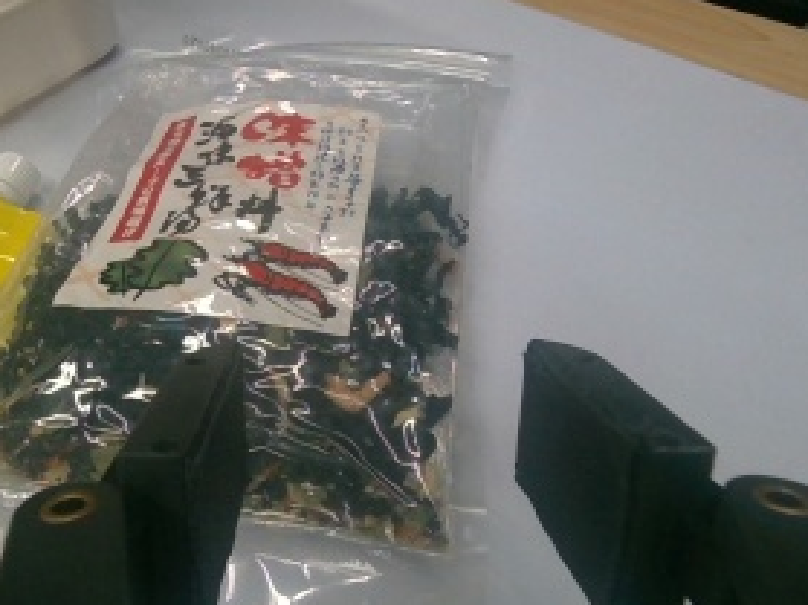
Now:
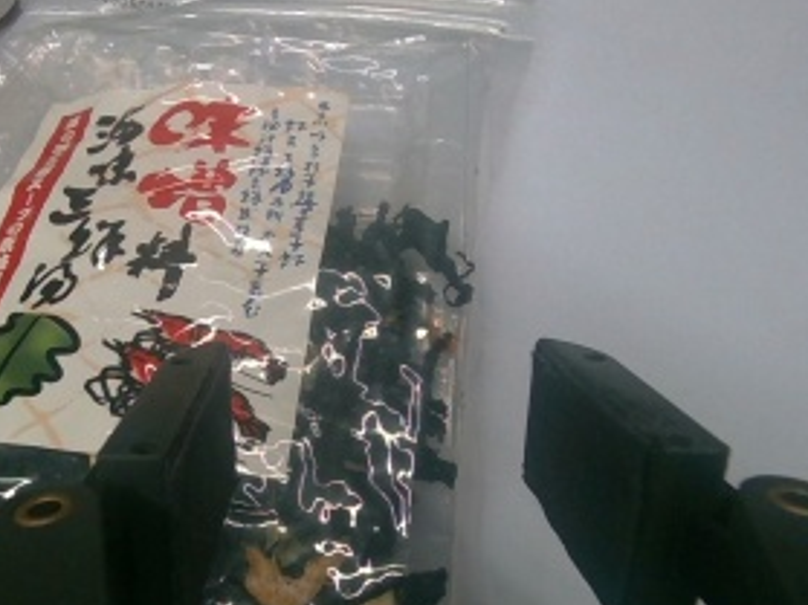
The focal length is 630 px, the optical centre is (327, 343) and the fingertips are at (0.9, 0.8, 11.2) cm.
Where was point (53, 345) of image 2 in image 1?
[188, 257]
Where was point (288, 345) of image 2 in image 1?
[347, 262]
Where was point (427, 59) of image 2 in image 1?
[435, 94]
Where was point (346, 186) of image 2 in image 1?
[380, 173]
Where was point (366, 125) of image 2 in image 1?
[392, 136]
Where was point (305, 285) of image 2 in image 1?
[357, 227]
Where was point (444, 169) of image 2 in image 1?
[448, 164]
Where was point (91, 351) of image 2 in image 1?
[215, 261]
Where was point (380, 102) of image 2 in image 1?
[402, 122]
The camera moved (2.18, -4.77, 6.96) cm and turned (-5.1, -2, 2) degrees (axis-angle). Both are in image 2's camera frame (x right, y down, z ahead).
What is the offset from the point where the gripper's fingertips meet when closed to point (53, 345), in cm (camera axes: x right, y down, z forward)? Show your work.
In image 1: (188, 257)
Lens distortion: small
Without the rotation = (188, 257) rotated by (5.1, 2, -2) degrees = (205, 204)
Parallax in x = 205 - 53 = 152 px
Pixels from centre = 205 - 327 = -122 px
Depth = (focal length * move right - pixels from centre * move ahead) / parallax = (630 * 2.18 - (-122) * 6.96) / 152 = (1373.4 - (-849.12)) / 152 = 2222.52 / 152 = 14.6 cm
Right of the camera = (x - centre x) * depth / focal length = (53 - 327) * 14.6 / 630 = -6.3 cm
Down from the camera = (y - centre y) * depth / focal length = (345 - 343) * 14.6 / 630 = 0.0 cm
Offset = (right, down, depth) - fingertips = (-6.3, 0.0, 14.6) - (0.9, 0.8, 11.2) = (-7.2, -0.8, 3.4) cm
If I closed now, would that point be between the fingertips? no
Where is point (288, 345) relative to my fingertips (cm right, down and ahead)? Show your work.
In image 1: (347, 262)
Lens distortion: small
Without the rotation = (347, 262) rotated by (5.1, 2, -2) degrees = (366, 203)
Parallax in y = 203 - 345 = -142 px
Pixels from centre = 203 - 343 = -140 px
Depth = (focal length * move down - pixels from centre * move ahead) / parallax = (630 * (-4.77) - (-140) * 6.96) / (-142) = (-3005.1 - (-974.4)) / (-142) = -2030.7 / (-142) = 14.3 cm
Right of the camera = (x - centre x) * depth / focal length = (288 - 327) * 14.3 / 630 = -0.9 cm
Down from the camera = (y - centre y) * depth / focal length = (345 - 343) * 14.3 / 630 = 0.0 cm
Offset = (right, down, depth) - fingertips = (-0.9, 0.0, 14.3) - (0.9, 0.8, 11.2) = (-1.8, -0.8, 3.1) cm
If I closed now, would that point be between the fingertips? no
